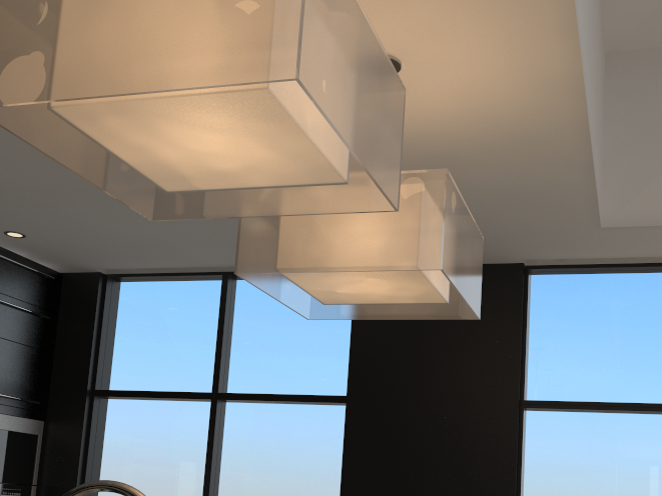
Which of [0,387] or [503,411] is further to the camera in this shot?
[0,387]

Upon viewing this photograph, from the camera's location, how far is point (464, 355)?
439 cm

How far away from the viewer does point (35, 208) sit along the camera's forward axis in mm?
4180

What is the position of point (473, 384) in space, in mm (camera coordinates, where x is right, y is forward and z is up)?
(708, 4332, -676)

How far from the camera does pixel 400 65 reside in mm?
2624

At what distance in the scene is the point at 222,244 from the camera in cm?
451

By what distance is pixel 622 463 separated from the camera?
4.08 metres

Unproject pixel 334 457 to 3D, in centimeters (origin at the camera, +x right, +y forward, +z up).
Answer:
(1, 456, -110)

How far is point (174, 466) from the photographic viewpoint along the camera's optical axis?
190 inches

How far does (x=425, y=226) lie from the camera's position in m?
2.16

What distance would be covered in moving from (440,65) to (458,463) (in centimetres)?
227

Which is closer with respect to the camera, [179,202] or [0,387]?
[179,202]

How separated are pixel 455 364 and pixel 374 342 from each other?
1.46 ft

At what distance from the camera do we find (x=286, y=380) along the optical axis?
4.77m

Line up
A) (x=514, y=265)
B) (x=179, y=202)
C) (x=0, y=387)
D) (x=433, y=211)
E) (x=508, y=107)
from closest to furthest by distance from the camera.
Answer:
1. (x=179, y=202)
2. (x=433, y=211)
3. (x=508, y=107)
4. (x=514, y=265)
5. (x=0, y=387)

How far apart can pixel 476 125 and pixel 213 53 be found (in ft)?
5.88

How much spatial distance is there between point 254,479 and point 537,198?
2191 mm

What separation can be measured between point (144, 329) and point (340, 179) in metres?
3.69

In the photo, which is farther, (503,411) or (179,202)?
(503,411)

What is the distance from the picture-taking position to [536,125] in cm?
294

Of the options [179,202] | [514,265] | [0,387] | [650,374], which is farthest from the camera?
[0,387]

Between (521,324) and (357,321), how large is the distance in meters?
0.86

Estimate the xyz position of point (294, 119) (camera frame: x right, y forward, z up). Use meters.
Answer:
(-0.06, 1.45, 0.20)
